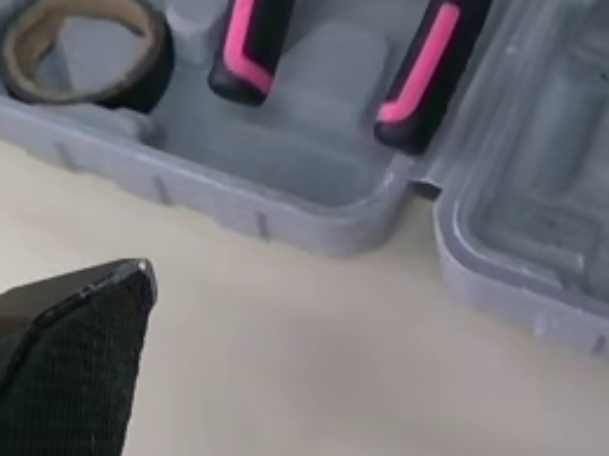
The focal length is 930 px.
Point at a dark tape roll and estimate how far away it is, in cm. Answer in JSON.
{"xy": [36, 31], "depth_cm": 23.2}
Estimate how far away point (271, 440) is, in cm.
18.4
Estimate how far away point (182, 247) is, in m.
0.21
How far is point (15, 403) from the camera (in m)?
0.07
